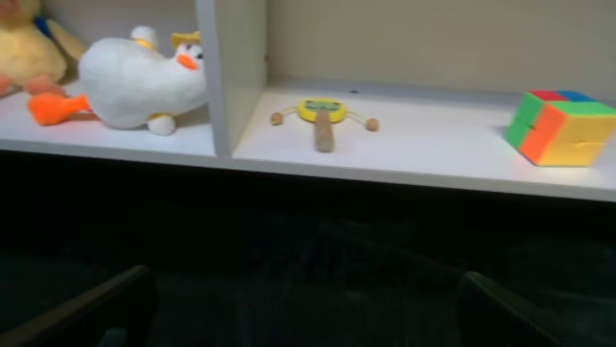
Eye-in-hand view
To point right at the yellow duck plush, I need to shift twenty-nine centimetres to the left and two centimetres up.
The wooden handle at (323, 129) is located twenty centimetres from the end effector's fingertips.
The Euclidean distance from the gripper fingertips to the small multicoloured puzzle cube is twenty-six centimetres.
